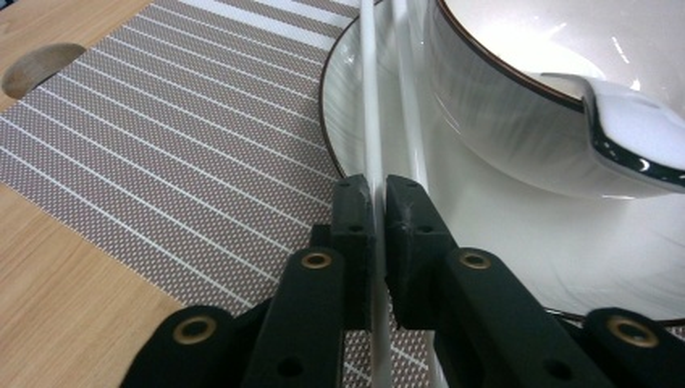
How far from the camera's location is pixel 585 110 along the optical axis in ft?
0.21

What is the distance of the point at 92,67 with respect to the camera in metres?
0.21

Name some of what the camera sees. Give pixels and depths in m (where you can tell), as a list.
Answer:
- striped mat (163, 146): 0.173 m
- bowl (503, 97): 0.090 m
- white chopstick (369, 97)

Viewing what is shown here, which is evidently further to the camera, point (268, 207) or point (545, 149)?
point (268, 207)

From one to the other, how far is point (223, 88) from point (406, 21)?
10.2cm

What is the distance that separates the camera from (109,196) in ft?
0.53

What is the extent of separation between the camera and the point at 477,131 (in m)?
0.11

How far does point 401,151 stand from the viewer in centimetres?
15.3

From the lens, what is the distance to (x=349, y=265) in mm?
81

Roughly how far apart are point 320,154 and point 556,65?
0.11 meters

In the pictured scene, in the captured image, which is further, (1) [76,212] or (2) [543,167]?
(1) [76,212]

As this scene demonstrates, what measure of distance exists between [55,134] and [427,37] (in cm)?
19.0

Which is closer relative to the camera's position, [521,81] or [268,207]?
[521,81]

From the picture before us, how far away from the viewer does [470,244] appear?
5.12 inches

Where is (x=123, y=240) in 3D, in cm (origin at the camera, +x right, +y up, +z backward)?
(-9.3, -1.9, -14.8)

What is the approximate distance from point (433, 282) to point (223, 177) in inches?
4.60

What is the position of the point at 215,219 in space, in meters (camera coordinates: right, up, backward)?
(-0.055, -0.010, -0.151)

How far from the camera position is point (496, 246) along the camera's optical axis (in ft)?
0.42
